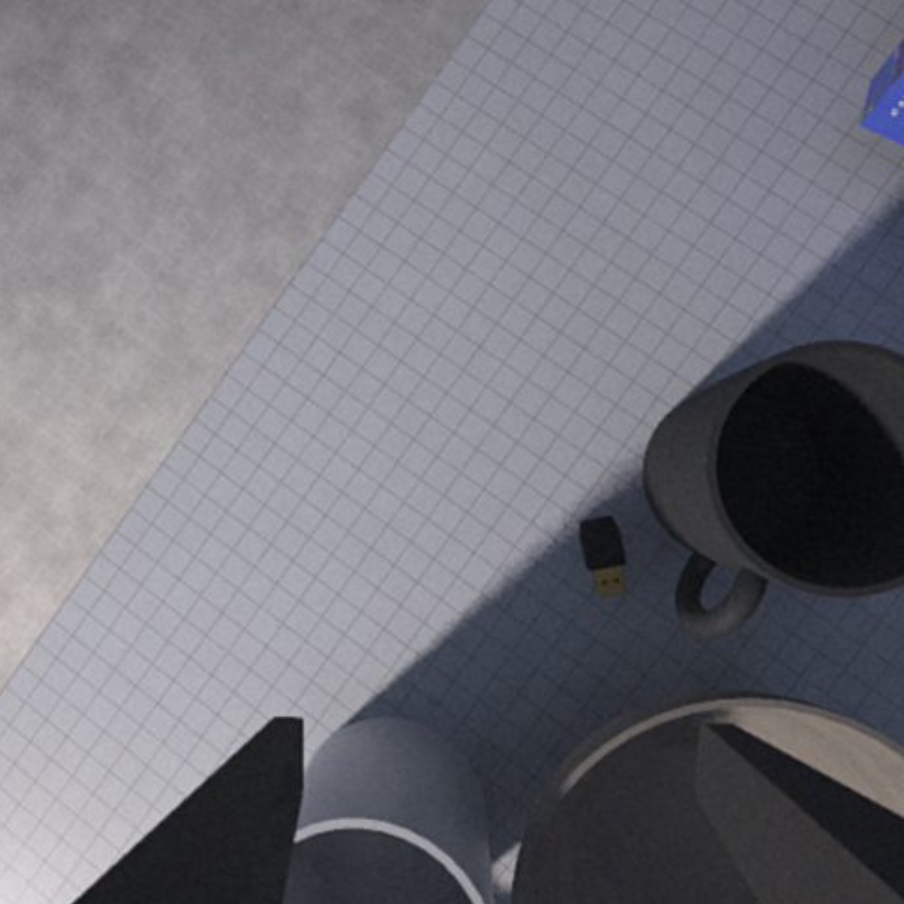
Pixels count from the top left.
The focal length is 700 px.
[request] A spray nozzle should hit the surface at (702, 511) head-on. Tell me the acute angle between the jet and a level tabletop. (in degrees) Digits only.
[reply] 0
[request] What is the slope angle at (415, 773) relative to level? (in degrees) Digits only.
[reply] 90
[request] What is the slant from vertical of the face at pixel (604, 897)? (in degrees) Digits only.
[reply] 49
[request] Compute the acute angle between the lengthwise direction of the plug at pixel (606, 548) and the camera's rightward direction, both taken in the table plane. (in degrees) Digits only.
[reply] 79
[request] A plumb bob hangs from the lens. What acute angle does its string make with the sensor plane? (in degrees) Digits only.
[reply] 87
